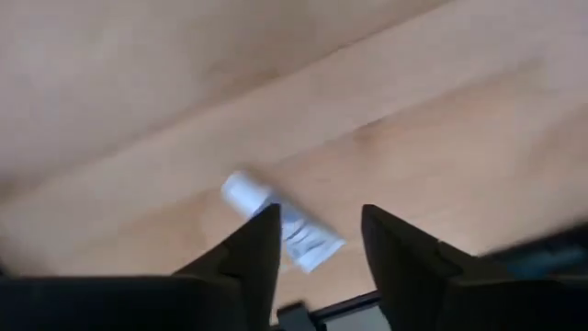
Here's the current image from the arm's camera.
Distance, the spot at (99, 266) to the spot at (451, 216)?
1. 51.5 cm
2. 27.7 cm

2

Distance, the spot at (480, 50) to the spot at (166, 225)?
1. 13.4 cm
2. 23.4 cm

2

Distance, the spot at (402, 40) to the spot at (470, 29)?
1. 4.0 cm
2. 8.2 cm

1

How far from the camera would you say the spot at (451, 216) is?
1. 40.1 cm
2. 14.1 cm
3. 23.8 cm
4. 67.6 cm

3

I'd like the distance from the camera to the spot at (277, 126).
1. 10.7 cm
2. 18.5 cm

2

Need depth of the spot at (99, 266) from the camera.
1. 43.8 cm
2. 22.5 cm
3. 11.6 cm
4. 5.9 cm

2

